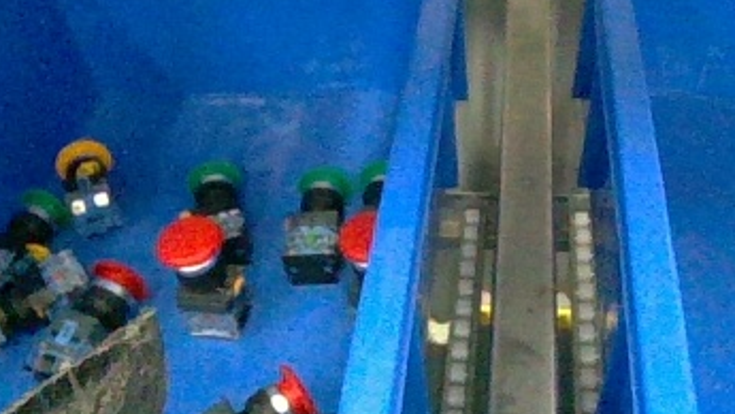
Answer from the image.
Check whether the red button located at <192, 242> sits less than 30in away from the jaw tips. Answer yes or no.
Yes

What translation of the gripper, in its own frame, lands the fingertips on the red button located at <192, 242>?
Left: 5.9in; down: 8.7in; forward: 13.0in

